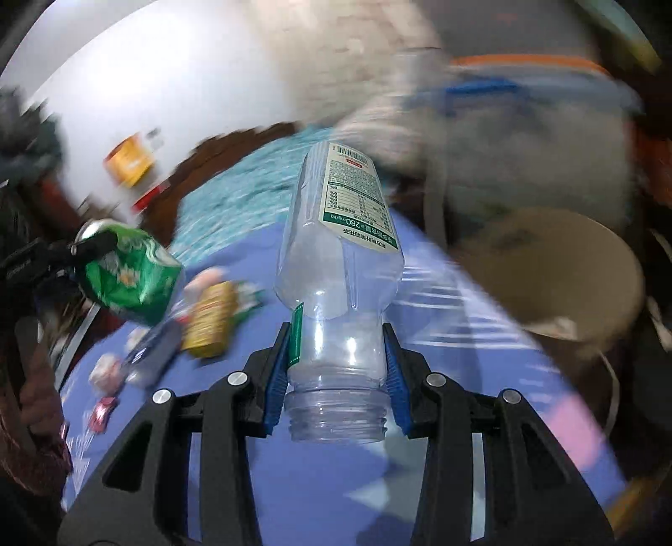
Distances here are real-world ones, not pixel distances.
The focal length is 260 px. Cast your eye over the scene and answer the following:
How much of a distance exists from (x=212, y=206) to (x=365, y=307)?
1823mm

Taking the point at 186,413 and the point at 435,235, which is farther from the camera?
the point at 435,235

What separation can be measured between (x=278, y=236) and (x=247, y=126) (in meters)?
2.06

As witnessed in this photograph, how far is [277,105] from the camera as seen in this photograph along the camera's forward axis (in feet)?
6.82

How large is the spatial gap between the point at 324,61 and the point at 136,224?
6.812 ft

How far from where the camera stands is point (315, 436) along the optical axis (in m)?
0.07

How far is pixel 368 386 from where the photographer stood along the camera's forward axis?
0.274ft

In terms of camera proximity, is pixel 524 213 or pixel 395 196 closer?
pixel 524 213

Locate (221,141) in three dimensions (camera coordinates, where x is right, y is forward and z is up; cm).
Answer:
(-102.0, 194.1, 113.7)

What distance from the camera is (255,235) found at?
23.39 inches

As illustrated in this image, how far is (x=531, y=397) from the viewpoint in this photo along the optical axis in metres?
0.11

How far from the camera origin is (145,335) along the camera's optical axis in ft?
1.00

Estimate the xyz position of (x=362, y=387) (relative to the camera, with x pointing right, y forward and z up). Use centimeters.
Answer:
(0.9, 8.3, -4.0)

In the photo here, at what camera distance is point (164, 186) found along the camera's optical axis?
1855 mm

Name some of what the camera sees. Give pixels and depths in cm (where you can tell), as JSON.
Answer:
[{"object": "round tan bucket", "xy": [550, 269]}, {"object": "yellow wrapper", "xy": [210, 321], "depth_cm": 30.0}, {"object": "clear plastic bottle", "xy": [340, 269]}]

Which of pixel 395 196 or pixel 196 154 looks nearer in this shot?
pixel 395 196

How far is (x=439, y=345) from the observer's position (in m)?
0.18

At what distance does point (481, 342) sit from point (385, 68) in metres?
1.44
